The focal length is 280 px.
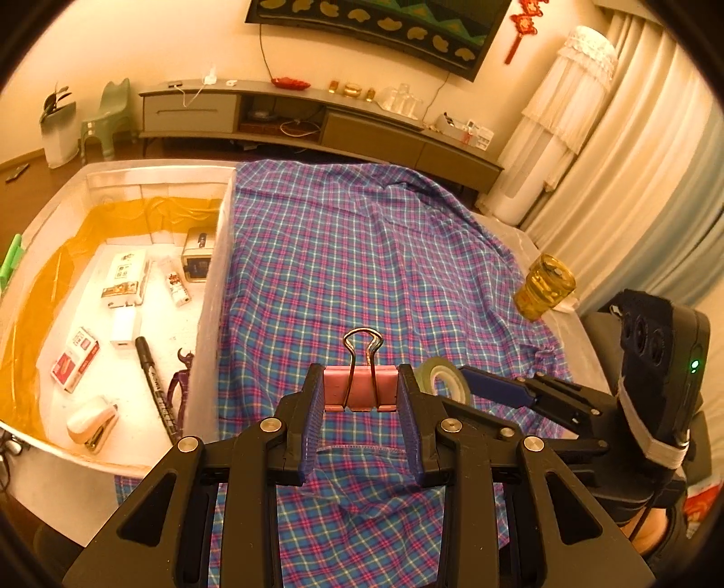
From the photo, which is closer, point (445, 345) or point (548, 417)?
point (548, 417)

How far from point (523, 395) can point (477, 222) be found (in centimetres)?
48.1

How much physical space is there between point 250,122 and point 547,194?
2.011 m

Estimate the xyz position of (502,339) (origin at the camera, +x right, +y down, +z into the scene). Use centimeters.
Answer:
(21.7, 6.1, 37.9)

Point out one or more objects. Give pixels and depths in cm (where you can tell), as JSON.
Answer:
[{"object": "stapler", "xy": [91, 423]}, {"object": "pink binder clip", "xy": [361, 389], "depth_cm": 11.7}, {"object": "tape roll", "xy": [446, 378], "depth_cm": 16.9}, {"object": "plaid cloth", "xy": [362, 253], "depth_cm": 42.4}, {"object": "low cabinet", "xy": [317, 122]}, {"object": "white box", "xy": [213, 294], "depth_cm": 18.0}]

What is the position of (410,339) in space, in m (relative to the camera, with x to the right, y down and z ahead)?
(0.064, 0.049, 0.339)

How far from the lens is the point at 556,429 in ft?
0.939

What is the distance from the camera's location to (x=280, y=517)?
0.588ft

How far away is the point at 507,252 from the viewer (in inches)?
21.80

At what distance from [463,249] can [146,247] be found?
1.747 ft

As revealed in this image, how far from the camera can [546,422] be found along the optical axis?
0.929 feet

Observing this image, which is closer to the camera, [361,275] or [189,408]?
[189,408]

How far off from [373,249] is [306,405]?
1.216ft

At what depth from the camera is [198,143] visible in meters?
1.415

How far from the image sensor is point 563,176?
141.8cm

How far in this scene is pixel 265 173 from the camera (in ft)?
1.599

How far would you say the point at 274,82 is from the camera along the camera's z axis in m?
1.179

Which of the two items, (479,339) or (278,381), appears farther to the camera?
(479,339)
